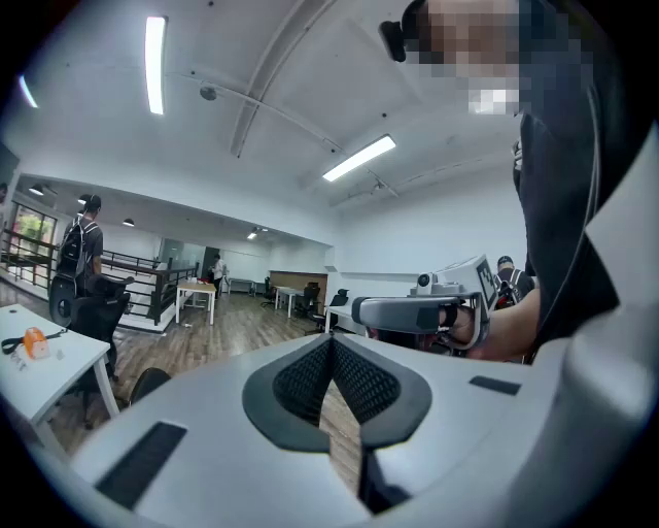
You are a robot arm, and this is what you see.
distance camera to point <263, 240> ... 656.2 centimetres
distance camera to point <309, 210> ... 350.1 centimetres
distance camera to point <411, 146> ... 182.8 centimetres
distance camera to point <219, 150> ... 216.9 centimetres
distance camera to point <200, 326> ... 237.7 centimetres
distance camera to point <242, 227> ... 603.4 centimetres
